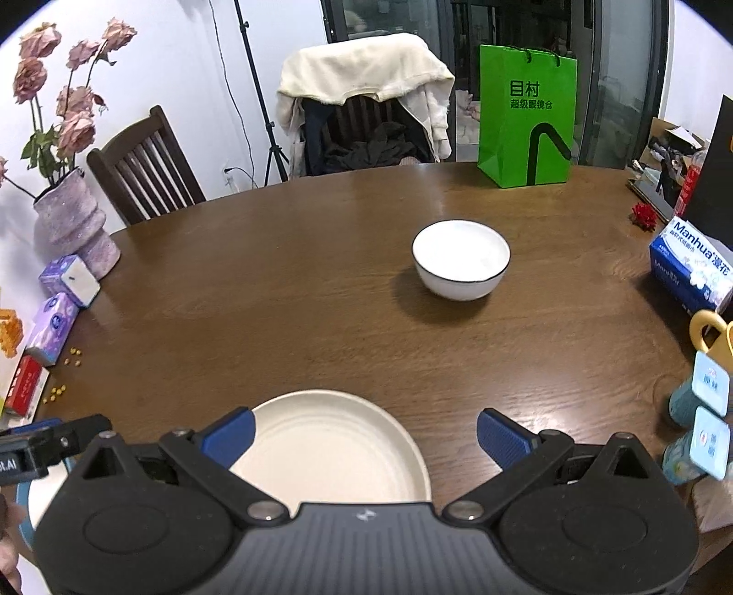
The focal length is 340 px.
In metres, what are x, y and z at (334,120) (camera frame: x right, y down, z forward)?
(-0.130, -0.828, 1.156)

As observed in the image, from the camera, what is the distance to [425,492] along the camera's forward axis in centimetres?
23.7

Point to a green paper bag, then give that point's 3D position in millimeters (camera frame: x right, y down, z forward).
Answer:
(527, 117), at (278, -372, 461)

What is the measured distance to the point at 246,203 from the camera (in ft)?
2.09

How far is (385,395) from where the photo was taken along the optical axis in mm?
340

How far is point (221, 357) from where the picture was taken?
395 millimetres

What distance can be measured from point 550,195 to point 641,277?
237 millimetres

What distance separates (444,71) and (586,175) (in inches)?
30.06

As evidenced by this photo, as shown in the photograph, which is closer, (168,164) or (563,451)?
(563,451)

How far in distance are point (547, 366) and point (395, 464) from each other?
0.20 m

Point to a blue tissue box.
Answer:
[694,270]

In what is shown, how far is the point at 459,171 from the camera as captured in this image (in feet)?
2.01

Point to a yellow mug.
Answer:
[713,332]

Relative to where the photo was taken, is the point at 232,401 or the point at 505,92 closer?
the point at 232,401

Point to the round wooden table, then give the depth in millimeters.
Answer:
(293, 293), 447 millimeters

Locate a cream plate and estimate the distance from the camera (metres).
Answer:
(330, 451), 0.291 metres

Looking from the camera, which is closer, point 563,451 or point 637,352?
point 563,451

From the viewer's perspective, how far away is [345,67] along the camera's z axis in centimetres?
97.5

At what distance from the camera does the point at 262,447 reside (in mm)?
295

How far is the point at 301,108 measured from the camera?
1071 millimetres

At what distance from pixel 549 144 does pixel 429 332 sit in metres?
0.46

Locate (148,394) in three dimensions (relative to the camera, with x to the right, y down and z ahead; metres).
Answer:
(-0.285, 0.082, 0.372)
